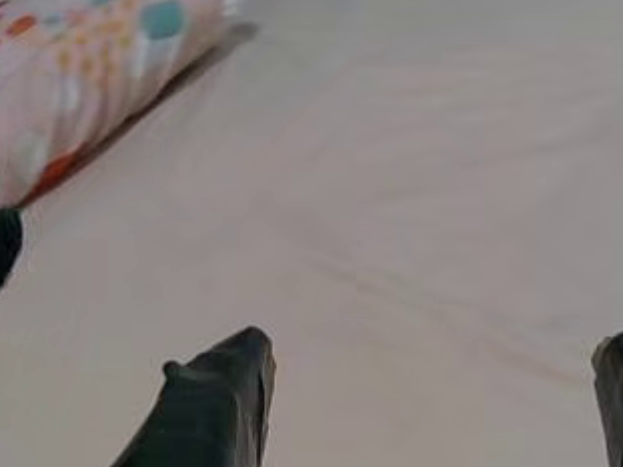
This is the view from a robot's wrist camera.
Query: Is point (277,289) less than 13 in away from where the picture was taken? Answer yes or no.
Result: No.
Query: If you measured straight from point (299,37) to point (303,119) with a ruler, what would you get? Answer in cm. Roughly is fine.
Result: About 17 cm apart.
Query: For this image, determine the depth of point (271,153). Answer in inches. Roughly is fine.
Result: I'd say 31 in.
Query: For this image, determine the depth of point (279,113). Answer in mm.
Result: 835 mm or so.
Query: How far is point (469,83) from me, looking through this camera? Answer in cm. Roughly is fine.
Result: Looks like 78 cm.
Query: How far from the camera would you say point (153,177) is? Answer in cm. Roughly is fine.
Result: Approximately 82 cm.
